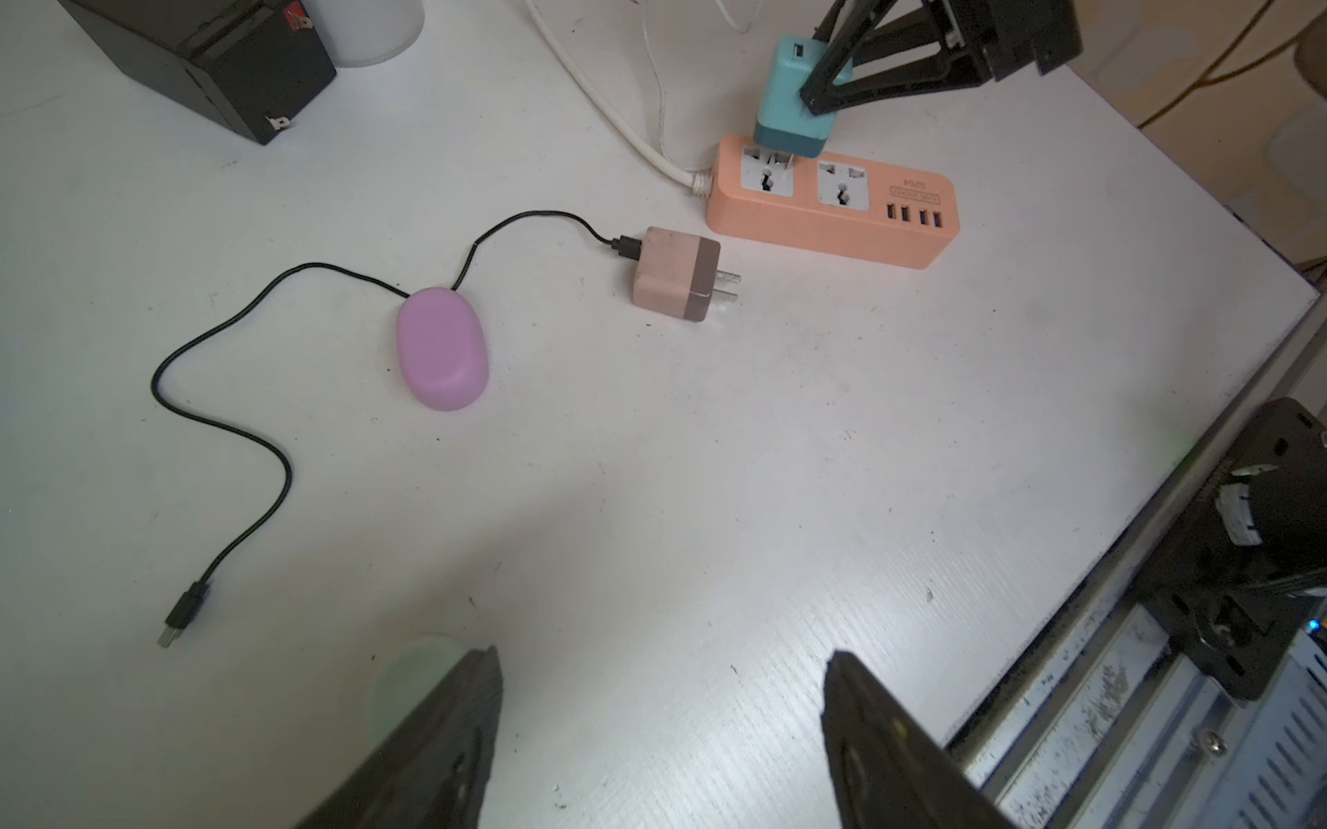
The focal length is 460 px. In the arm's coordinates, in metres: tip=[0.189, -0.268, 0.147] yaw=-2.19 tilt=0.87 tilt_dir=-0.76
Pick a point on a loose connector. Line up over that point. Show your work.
Loose connector: at (184, 616)
Spot straight below the gripper: (614, 642)
Offset right in the image: about -0.183 m
Offset up in the image: about 0.011 m
Image right, in the arm's axes = (cos(yaw), sin(yaw)) = (cos(-2.19), sin(-2.19)) = (-0.580, -0.814)
Image up, in the arm's axes = (-sin(yaw), cos(yaw)) = (0.814, -0.580)
Move = offset right * image right + offset up * image up = -0.183 * (-0.580, -0.814) + 0.011 * (0.814, -0.580) = (0.115, 0.143) m
New position = tip + move = (0.189, -0.268) + (0.115, 0.143) = (0.304, -0.125) m
Length of the move = sqrt(0.115^2 + 0.143^2) = 0.184 m
Lined up before moving (within 0.02 m)? 0.184 >= 0.02, so no
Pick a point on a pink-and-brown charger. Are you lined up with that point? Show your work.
Pink-and-brown charger: at (675, 278)
Spot straight below the gripper: (614, 642)
Offset right in the image: about 0.025 m
Offset up in the image: about 0.176 m
Image right, in the arm's axes = (cos(yaw), sin(yaw)) = (cos(-2.19), sin(-2.19)) = (-0.580, -0.814)
Image up, in the arm's axes = (-sin(yaw), cos(yaw)) = (0.814, -0.580)
Move = offset right * image right + offset up * image up = 0.025 * (-0.580, -0.814) + 0.176 * (0.814, -0.580) = (0.129, -0.122) m
New position = tip + move = (0.189, -0.268) + (0.129, -0.122) = (0.318, -0.390) m
Length of the move = sqrt(0.129^2 + (-0.122)^2) = 0.178 m
Lined up (within 0.02 m)? 0.178 >= 0.02, so no
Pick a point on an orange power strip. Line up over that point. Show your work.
Orange power strip: at (834, 222)
Spot straight below the gripper: (614, 642)
Offset right in the image: about 0.124 m
Offset up in the image: about 0.221 m
Image right, in the arm's axes = (cos(yaw), sin(yaw)) = (cos(-2.19), sin(-2.19)) = (-0.580, -0.814)
Image up, in the arm's axes = (-sin(yaw), cos(yaw)) = (0.814, -0.580)
Move = offset right * image right + offset up * image up = 0.124 * (-0.580, -0.814) + 0.221 * (0.814, -0.580) = (0.108, -0.229) m
New position = tip + move = (0.189, -0.268) + (0.108, -0.229) = (0.297, -0.497) m
Length of the move = sqrt(0.108^2 + (-0.229)^2) = 0.253 m
Lined up before moving (within 0.02 m)? 0.253 >= 0.02, so no
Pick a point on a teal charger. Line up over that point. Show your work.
Teal charger: at (789, 108)
Spot straight below the gripper: (614, 642)
Offset right in the image: about 0.082 m
Offset up in the image: about 0.256 m
Image right, in the arm's axes = (cos(yaw), sin(yaw)) = (cos(-2.19), sin(-2.19)) = (-0.580, -0.814)
Image up, in the arm's axes = (-sin(yaw), cos(yaw)) = (0.814, -0.580)
Move = offset right * image right + offset up * image up = 0.082 * (-0.580, -0.814) + 0.256 * (0.814, -0.580) = (0.161, -0.215) m
New position = tip + move = (0.189, -0.268) + (0.161, -0.215) = (0.350, -0.483) m
Length of the move = sqrt(0.161^2 + (-0.215)^2) = 0.269 m
Lined up before moving (within 0.02 m)? 0.269 >= 0.02, so no
